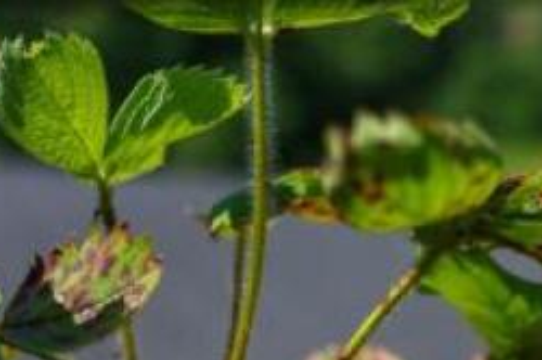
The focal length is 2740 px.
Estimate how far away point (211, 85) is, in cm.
51.3
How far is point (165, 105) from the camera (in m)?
0.513
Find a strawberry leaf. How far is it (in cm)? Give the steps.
Pixel: (408, 172)
Endpoints: (326, 176), (501, 168)
Apparent span = √((501 − 326)² + (176 − 168)²) = 175 px
Physical span ≈ 2.8 cm
Distance = focal length × physical span / apparent span = 2740 × 2.8 / 175 = 43.8 cm
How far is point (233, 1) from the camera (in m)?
0.491
